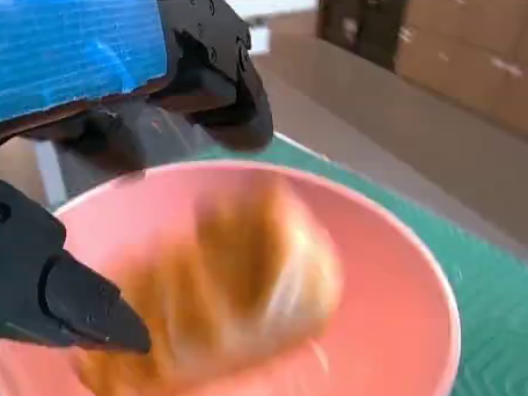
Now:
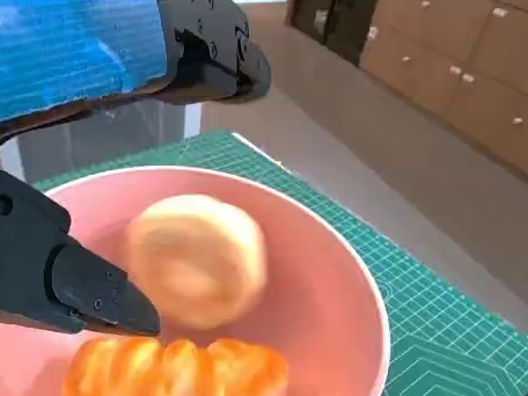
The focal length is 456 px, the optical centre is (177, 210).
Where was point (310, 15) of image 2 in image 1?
[339, 25]
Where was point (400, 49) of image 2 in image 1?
[435, 49]
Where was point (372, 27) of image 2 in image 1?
[404, 29]
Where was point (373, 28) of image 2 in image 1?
[405, 31]
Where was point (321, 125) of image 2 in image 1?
[359, 133]
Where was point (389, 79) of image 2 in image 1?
[427, 80]
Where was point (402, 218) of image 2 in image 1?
[455, 220]
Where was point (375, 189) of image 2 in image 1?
[423, 192]
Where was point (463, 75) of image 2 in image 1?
[508, 69]
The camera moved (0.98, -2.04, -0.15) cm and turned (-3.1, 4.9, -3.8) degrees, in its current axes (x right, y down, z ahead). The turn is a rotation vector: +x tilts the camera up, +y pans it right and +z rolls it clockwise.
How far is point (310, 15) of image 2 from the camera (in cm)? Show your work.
Same point in image 1: (339, 25)
Lens distortion: small
Corrected for the turn = (339, 25) rotated by (3.1, -4.9, 3.8) degrees = (312, 11)
Parallax in y = 11 - 15 = -4 px, too small to triangulate
Depth by eye ~ 288.0 cm
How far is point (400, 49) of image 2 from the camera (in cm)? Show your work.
Same point in image 1: (435, 49)
Lens distortion: small
Corrected for the turn = (435, 49) rotated by (3.1, -4.9, 3.8) degrees = (401, 44)
Parallax in y = 44 - 49 = -5 px, too small to triangulate
Depth by eye ~ 223.7 cm
